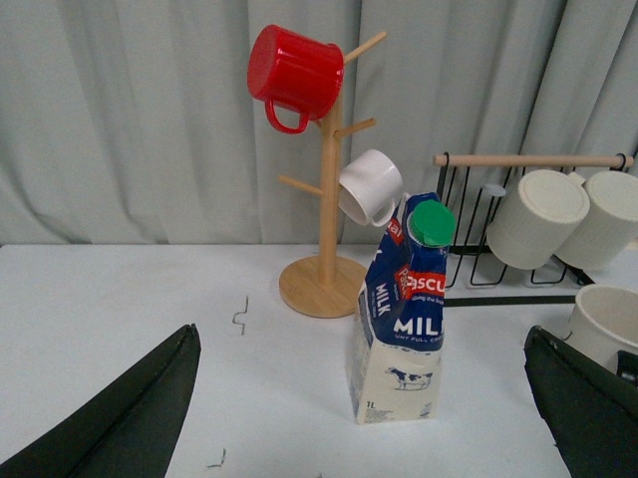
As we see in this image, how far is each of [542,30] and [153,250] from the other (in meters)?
0.61

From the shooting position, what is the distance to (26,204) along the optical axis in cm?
57.6

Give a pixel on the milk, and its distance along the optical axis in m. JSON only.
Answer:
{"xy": [403, 314], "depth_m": 0.287}

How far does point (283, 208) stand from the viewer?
1.906ft

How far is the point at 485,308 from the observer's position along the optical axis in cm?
51.5

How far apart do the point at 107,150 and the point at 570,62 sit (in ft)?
1.93

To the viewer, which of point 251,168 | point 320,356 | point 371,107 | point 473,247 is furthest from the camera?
point 473,247

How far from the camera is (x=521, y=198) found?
0.43 metres

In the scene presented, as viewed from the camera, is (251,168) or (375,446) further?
(251,168)

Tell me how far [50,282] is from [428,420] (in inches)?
20.39

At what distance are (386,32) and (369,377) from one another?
13.61 inches

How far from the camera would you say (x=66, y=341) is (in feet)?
1.48

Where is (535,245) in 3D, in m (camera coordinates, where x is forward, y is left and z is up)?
(0.450, -0.246, 0.000)

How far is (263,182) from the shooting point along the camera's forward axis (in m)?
0.55

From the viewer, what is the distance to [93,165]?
0.53 meters

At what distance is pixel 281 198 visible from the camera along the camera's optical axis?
568 mm

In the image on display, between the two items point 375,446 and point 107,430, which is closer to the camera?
point 107,430

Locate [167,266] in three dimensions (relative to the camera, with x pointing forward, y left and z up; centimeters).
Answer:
(58.3, 22.2, -3.1)
